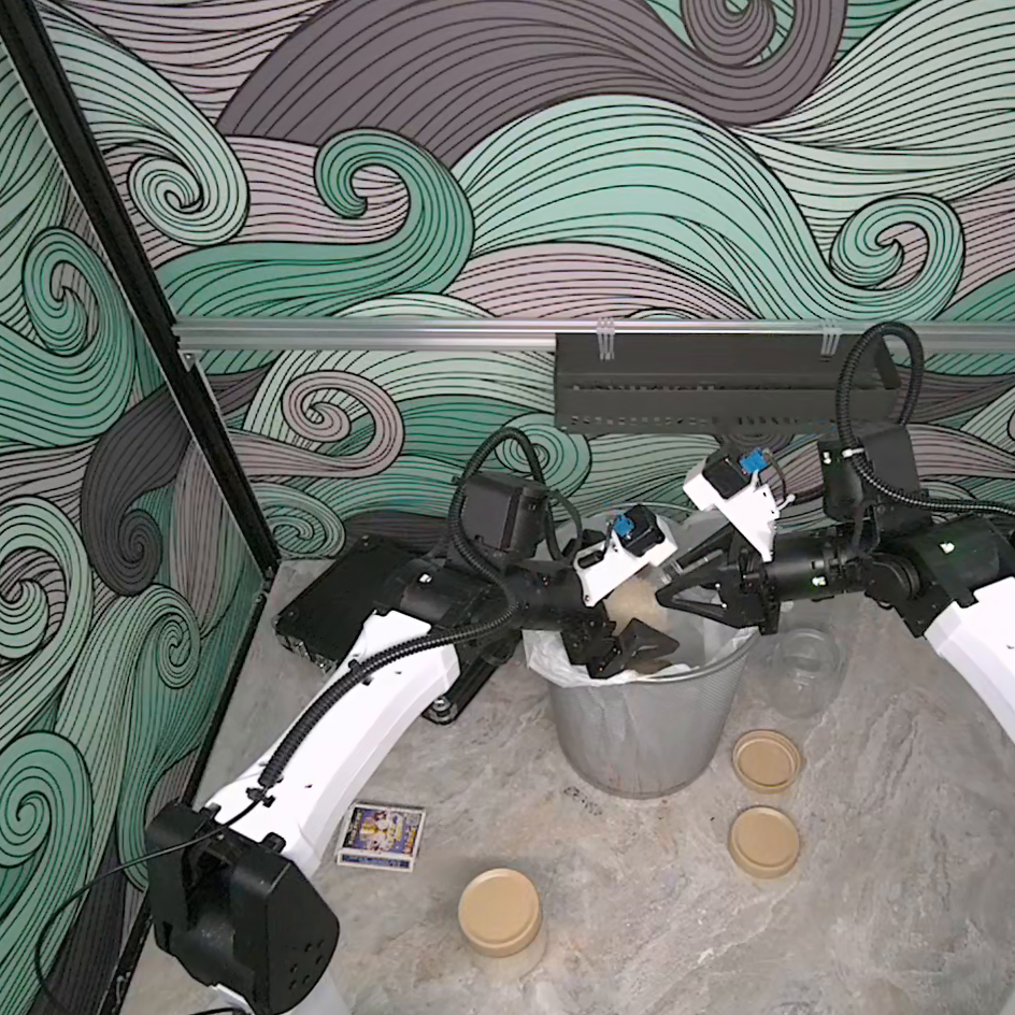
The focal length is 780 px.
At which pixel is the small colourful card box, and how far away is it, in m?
(376, 834), 0.919 m
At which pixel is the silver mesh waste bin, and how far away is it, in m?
(644, 738), 0.859 m
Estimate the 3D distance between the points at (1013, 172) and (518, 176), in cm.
53.6
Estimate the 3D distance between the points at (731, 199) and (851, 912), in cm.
80.8
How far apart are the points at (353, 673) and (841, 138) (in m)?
0.749
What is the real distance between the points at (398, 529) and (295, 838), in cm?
82.4
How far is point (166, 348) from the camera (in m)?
0.966
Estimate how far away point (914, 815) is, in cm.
96.4
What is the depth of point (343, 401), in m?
1.071
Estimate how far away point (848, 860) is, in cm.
92.8
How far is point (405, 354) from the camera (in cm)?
102.0
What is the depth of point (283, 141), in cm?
82.0
